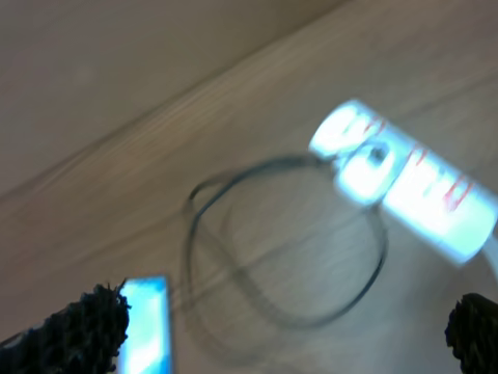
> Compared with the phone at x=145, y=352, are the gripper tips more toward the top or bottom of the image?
top
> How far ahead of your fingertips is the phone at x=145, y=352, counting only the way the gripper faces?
0.236 meters
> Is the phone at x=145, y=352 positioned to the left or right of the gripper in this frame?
left
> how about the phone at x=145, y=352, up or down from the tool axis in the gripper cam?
down
